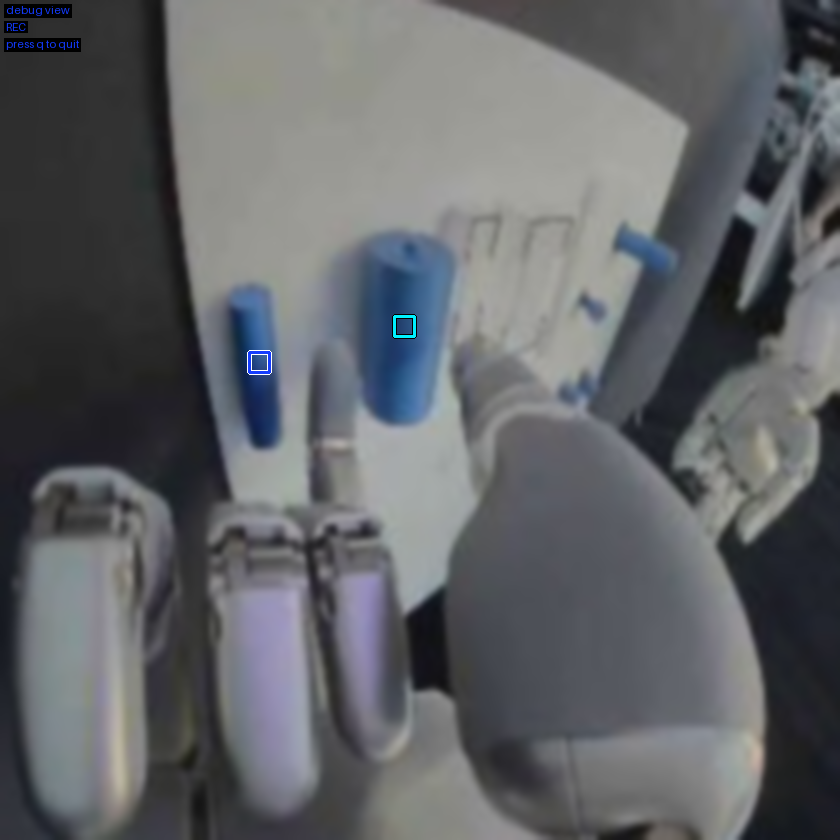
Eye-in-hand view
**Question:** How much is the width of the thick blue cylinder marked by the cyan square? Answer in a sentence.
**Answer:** Side to side, the width of the thick blue cylinder marked by the cyan square is about 3.4 cm.

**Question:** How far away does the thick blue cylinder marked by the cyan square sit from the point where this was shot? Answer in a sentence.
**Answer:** Looking through the camera, the thick blue cylinder marked by the cyan square is about 14.1 cm away.

